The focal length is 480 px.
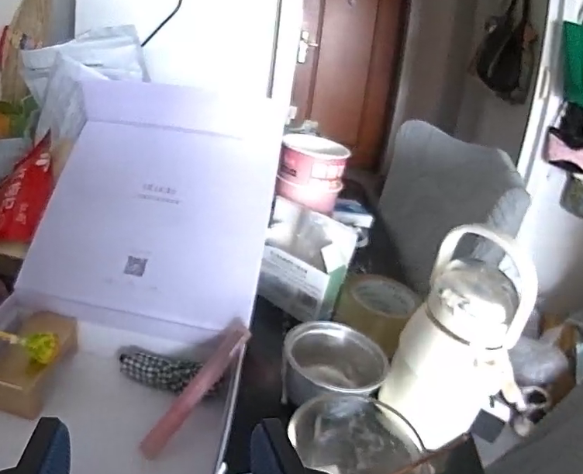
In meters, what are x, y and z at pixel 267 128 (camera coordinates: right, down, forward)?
(-0.022, -0.115, 0.501)

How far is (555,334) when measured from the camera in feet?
5.85

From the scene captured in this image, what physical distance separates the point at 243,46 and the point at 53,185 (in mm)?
675

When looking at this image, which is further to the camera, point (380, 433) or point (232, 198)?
point (232, 198)

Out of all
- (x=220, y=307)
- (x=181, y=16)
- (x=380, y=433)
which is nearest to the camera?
(x=380, y=433)

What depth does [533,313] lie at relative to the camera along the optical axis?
1.97m

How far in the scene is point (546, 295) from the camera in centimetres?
202.2

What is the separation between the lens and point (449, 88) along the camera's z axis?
2.94 m

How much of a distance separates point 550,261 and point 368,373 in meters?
1.91

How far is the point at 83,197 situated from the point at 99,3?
0.71 metres

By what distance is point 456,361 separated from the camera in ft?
1.16

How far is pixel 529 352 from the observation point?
1.67 metres

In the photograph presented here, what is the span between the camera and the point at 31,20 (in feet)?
2.00

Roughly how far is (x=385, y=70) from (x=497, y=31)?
1.85 meters

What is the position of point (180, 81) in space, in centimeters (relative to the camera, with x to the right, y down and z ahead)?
(-23.3, -35.6, 101.8)

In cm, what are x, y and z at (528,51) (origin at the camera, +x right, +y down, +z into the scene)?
(109.4, -82.6, 182.7)

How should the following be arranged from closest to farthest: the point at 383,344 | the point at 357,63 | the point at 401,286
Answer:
the point at 383,344 < the point at 401,286 < the point at 357,63

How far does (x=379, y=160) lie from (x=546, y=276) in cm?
225.3

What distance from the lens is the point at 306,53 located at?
12.339 ft

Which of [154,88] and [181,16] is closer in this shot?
[154,88]

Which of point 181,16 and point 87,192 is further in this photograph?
point 181,16

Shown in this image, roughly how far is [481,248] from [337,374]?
0.27m

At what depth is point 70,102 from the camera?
562mm
